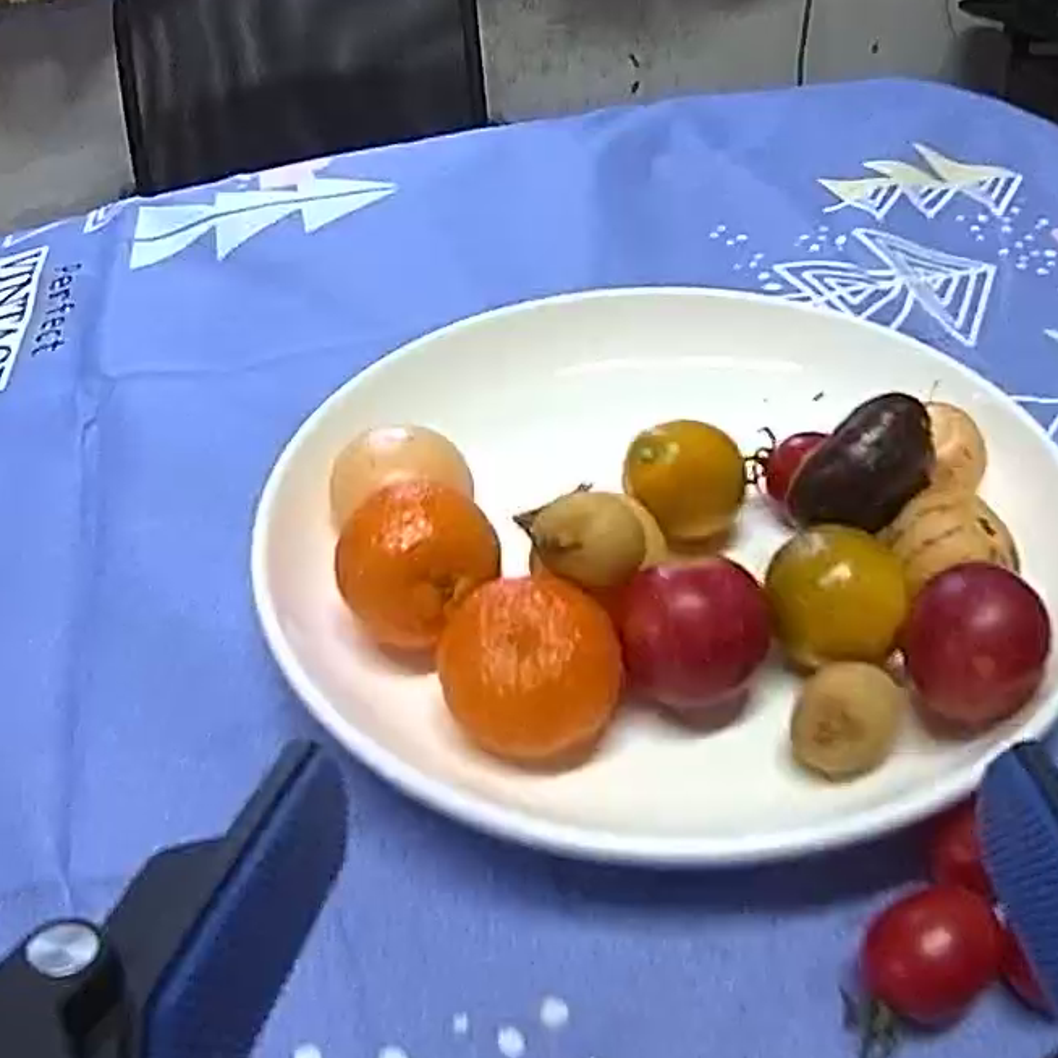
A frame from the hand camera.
Prompt: With the gripper camera fixed, should the tomato at pixel (924, 958) be shifted right or left to centre it horizontally?
Response: left

Prompt: The plate at pixel (547, 389): which way does the tomato at pixel (924, 958) have to move to get there, right or left?
Response: left

Prompt: For reaching the tomato at pixel (924, 958), does the red apple at pixel (691, 622) go up or down in the picture?
Response: down

Prompt: Compared with the plate at pixel (547, 389), is the tomato at pixel (924, 958) closer to the camera or farther from it?
Response: closer

Prompt: in this photo, which way does the tomato at pixel (924, 958) have to slide to end up at the red apple at pixel (691, 622): right or left?
Response: left

